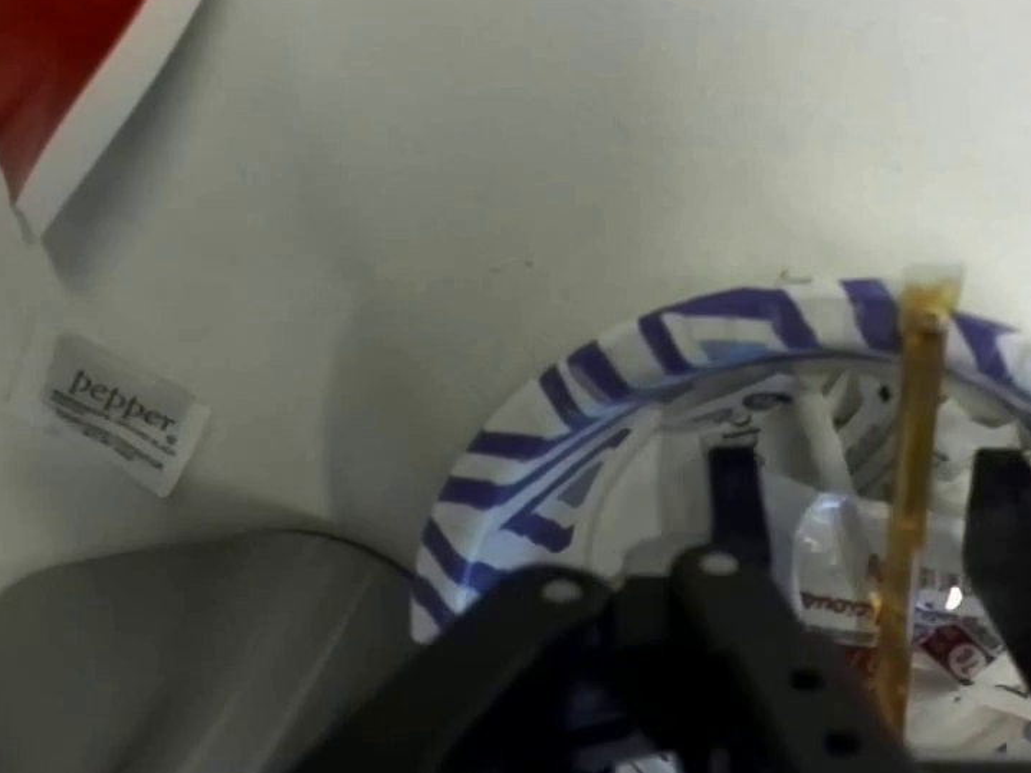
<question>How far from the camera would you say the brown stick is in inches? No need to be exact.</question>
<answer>6 inches</answer>
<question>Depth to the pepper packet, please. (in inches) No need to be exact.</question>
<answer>9 inches</answer>
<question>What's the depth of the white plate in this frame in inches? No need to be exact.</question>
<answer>6 inches</answer>
